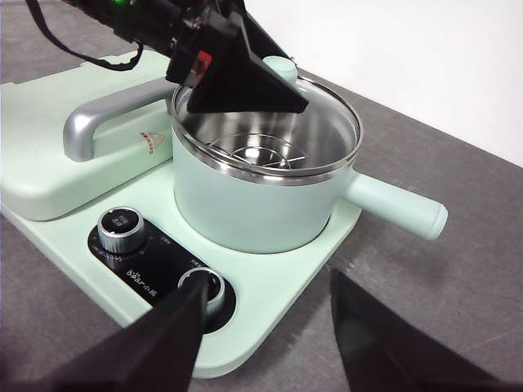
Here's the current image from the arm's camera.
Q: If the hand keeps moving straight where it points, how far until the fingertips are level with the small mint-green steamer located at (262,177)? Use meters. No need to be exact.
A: About 0.14 meters
